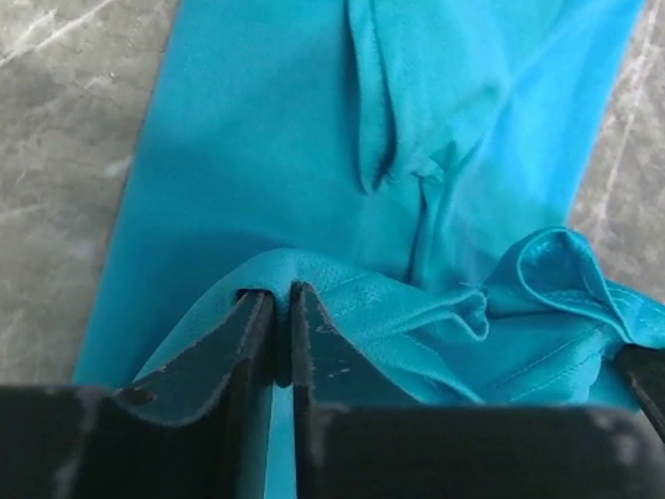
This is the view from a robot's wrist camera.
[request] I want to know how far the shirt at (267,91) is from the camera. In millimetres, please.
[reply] About 194 mm
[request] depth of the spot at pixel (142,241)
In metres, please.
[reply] About 0.188 m
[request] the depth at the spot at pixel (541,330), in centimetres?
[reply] About 20.9 cm
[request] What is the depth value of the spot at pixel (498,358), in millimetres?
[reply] About 206 mm
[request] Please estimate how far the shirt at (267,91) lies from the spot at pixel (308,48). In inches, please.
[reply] About 0.8 in
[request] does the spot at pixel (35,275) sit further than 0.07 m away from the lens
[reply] Yes
